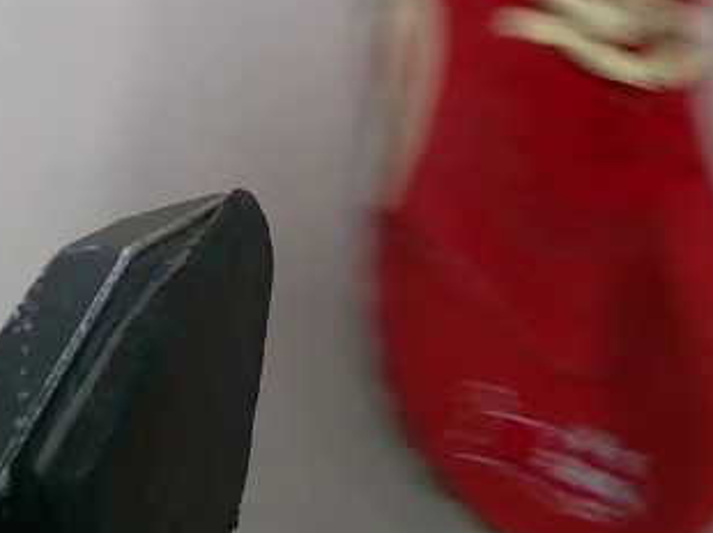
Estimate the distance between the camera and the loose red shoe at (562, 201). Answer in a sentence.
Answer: The loose red shoe at (562, 201) is at a depth of 158mm.
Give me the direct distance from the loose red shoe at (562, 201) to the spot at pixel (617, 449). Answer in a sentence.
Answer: The Euclidean distance from the loose red shoe at (562, 201) to the spot at pixel (617, 449) measures 43mm.
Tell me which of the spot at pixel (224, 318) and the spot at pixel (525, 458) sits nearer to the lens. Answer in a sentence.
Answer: Measured from the camera, the closer of the spot at pixel (224, 318) and the spot at pixel (525, 458) is the spot at pixel (224, 318).
